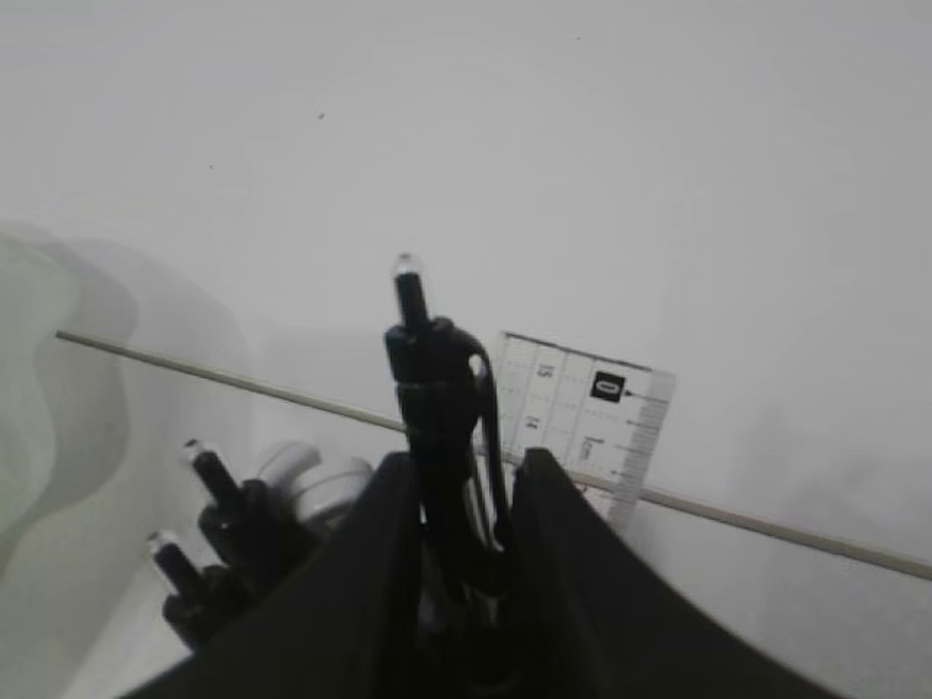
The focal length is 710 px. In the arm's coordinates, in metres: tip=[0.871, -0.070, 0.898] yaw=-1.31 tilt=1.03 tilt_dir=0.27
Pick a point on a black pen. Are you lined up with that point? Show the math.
Black pen: at (428, 370)
Going straight down, the gripper lands at: (462, 471)
Offset right in the picture ≈ -0.005 m
Offset up in the picture ≈ 0.007 m
Picture right, in the arm's axes = (cos(yaw), sin(yaw)) = (cos(-1.31), sin(-1.31)) = (0.258, -0.966)
Picture up, in the arm's axes = (-sin(yaw), cos(yaw)) = (0.966, 0.258)
Move = offset right · picture right + offset up · picture up = -0.005 · (0.258, -0.966) + 0.007 · (0.966, 0.258) = (0.005, 0.007) m
New position = tip + move = (0.871, -0.070) + (0.005, 0.007) = (0.876, -0.063) m
Length of the move = √(0.005² + 0.007²) = 0.009 m
Lined up (within 0.02 m)? 0.009 < 0.02, so yes
